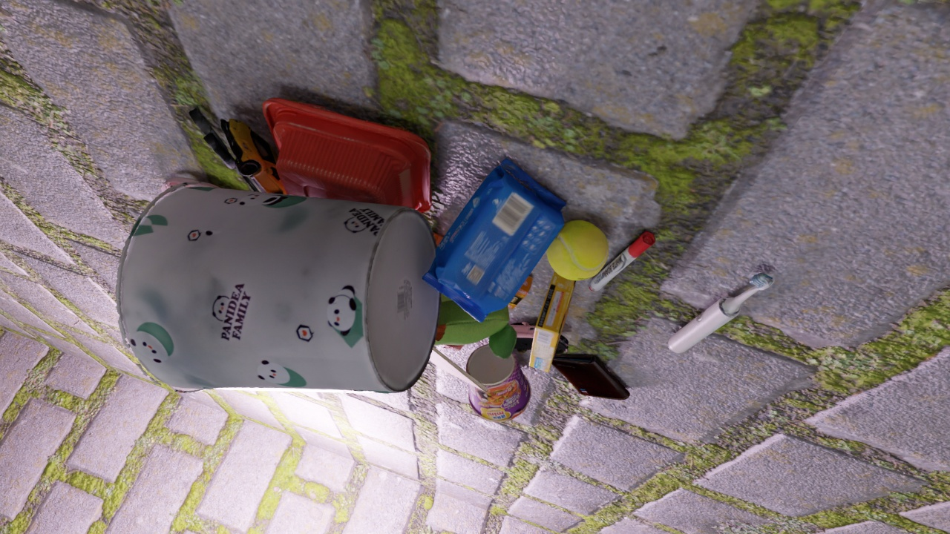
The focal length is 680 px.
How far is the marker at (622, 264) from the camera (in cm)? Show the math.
Opposite edges: (589, 288), (653, 233)
Physical size across the view ≈ 9.7 cm
Size in pixels = √((653 − 589)² + (288 − 233)²) = 84 px
Distance from the camera = focal length × physical size / size in pixels = 680 × 9.7 / 84 = 78.5 cm
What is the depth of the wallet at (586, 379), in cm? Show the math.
Opposite edges: (554, 356), (628, 396)
Physical size across the view ≈ 13.7 cm
Size in pixels = √((628 − 554)² + (396 − 356)²) = 84 px
Distance from the camera = focal length × physical size / size in pixels = 680 × 13.7 / 84 = 110.9 cm
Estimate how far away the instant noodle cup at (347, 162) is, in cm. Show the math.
Opposite edges: (275, 145), (430, 166)
Physical size across the view ≈ 17.4 cm
Size in pixels = √((430 − 275)² + (166 − 145)²) = 156 px
Distance from the camera = focal length × physical size / size in pixels = 680 × 17.4 / 156 = 75.8 cm
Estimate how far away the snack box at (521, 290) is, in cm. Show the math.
Opposite edges: (433, 237), (533, 282)
Physical size across the view ≈ 14.6 cm
Size in pixels = √((533 − 433)² + (282 − 237)²) = 110 px
Distance from the camera = focal length × physical size / size in pixels = 680 × 14.6 / 110 = 90.3 cm
